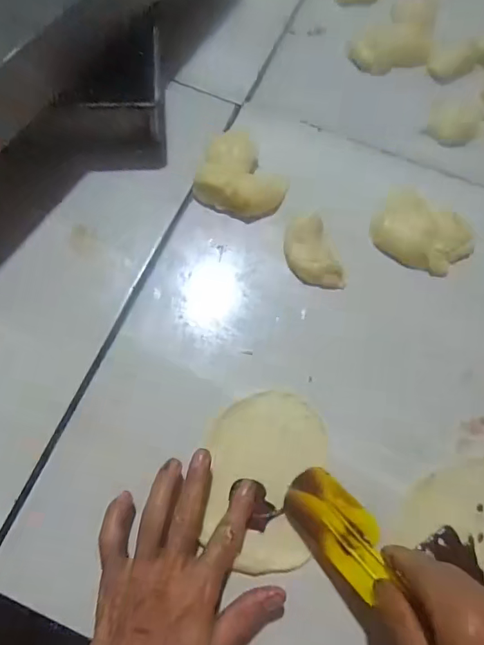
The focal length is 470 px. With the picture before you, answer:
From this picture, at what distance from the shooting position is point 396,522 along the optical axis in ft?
1.19

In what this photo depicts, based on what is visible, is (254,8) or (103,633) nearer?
(103,633)

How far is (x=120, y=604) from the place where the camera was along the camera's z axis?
30.5 centimetres

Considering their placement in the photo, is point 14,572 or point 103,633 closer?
point 103,633

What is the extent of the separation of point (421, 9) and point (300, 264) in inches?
14.18

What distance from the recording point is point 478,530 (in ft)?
1.19

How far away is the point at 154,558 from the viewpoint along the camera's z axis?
31.9 centimetres

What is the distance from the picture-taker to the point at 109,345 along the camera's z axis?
0.40 metres

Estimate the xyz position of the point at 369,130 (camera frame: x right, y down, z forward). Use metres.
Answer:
(0.134, -0.201, 0.488)

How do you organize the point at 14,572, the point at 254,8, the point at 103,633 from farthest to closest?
the point at 254,8 → the point at 14,572 → the point at 103,633

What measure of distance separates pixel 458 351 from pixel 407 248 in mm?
104

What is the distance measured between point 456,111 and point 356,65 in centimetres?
11.8

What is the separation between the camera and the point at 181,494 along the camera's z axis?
1.110ft

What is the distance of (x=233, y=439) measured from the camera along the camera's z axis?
1.240 feet

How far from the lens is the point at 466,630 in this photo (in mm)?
229

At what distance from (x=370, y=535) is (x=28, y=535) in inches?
9.92

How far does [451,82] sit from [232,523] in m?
0.50

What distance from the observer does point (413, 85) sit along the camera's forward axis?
1.651 ft

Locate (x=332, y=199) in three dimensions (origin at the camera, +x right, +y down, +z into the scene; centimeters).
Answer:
(9.1, -12.4, 47.0)

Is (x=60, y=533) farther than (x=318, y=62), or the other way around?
(x=318, y=62)

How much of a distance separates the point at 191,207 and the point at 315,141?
0.501ft

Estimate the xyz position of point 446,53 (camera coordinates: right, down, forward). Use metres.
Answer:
(0.222, -0.292, 0.506)

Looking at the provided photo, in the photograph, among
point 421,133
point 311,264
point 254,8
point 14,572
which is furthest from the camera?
point 254,8
